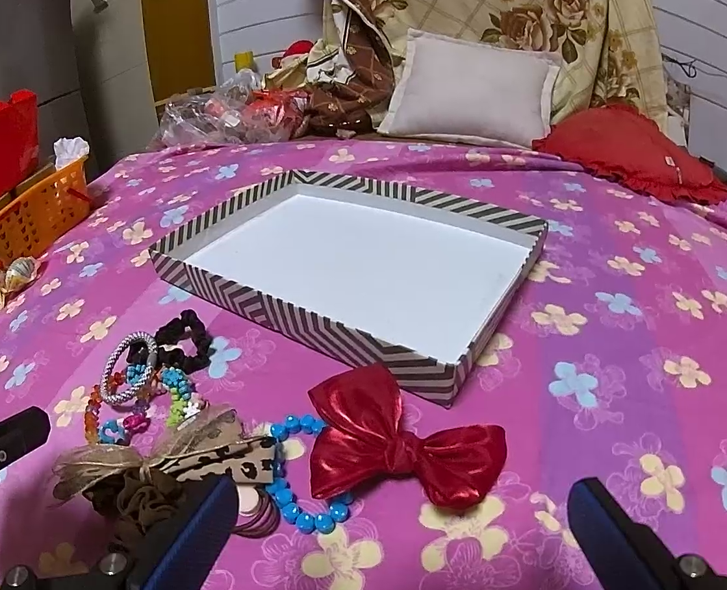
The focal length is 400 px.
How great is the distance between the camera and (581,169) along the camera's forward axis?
1.995 feet

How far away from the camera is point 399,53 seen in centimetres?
96.0

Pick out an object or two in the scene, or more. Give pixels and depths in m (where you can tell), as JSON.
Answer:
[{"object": "shiny red bow", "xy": [398, 446], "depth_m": 0.181}, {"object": "leopard-print bow", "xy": [203, 456], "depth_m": 0.178}, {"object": "orange basket", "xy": [21, 216]}, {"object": "black scrunchie", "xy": [184, 336], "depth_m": 0.295}, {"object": "red cushion", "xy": [632, 151], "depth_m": 0.582}, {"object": "shallow chevron-striped box", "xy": [314, 326], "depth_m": 0.254}]

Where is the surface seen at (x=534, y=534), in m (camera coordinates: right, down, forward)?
(0.082, 0.113, 0.153)

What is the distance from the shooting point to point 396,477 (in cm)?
18.9

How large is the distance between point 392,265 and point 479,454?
20.8 centimetres

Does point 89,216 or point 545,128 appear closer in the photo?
point 89,216

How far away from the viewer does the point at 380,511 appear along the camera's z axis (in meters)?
0.17

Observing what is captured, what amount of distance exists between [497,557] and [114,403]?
0.26 meters

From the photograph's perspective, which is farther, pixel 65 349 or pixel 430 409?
pixel 65 349

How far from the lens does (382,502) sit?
0.583ft

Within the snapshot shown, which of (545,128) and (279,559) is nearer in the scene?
(279,559)

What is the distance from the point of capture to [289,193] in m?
0.51

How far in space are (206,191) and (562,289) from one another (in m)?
0.54

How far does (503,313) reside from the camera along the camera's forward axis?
0.29 meters

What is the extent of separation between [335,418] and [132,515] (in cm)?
11.9

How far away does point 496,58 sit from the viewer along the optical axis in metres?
0.87

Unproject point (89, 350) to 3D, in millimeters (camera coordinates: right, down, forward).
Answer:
(-254, 38, 301)
